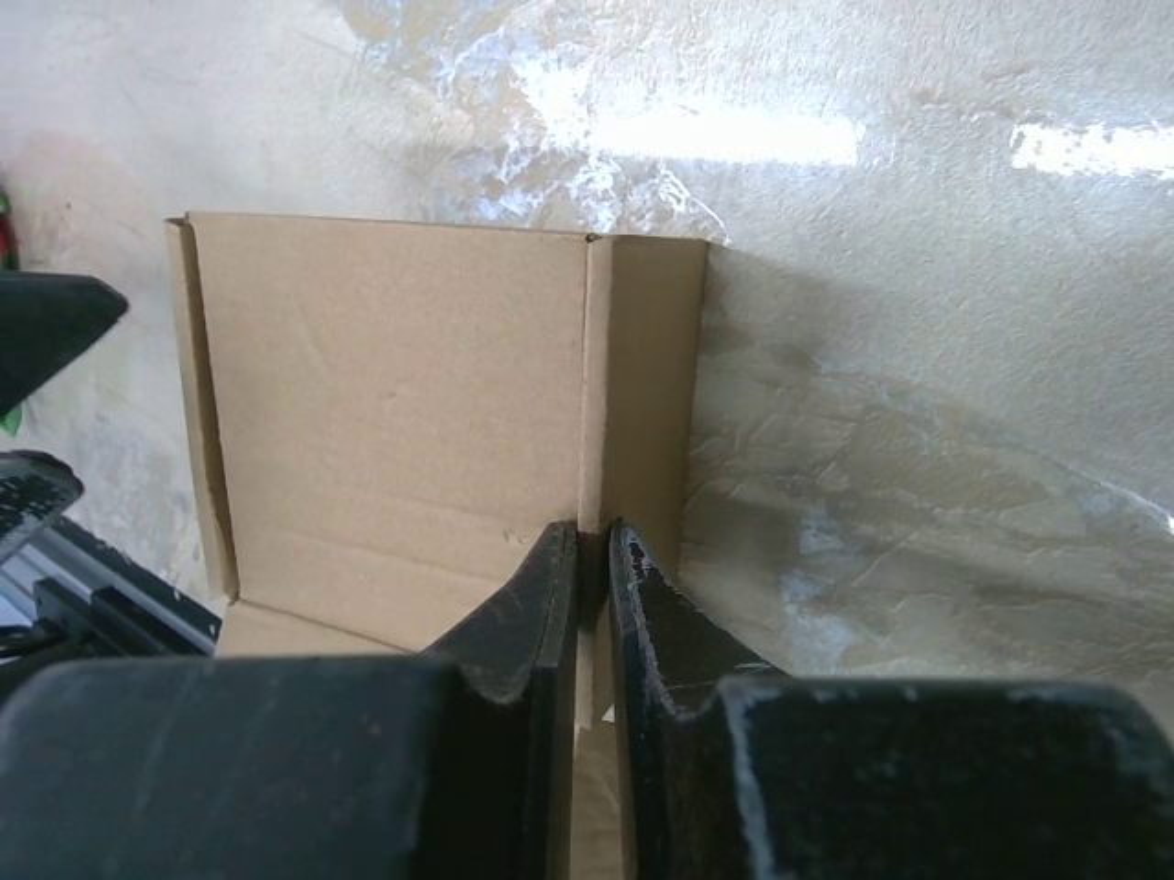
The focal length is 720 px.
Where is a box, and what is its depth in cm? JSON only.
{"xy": [413, 393], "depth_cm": 15.2}
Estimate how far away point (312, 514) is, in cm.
17.4
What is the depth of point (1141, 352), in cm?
13.2
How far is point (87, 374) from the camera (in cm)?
39.6
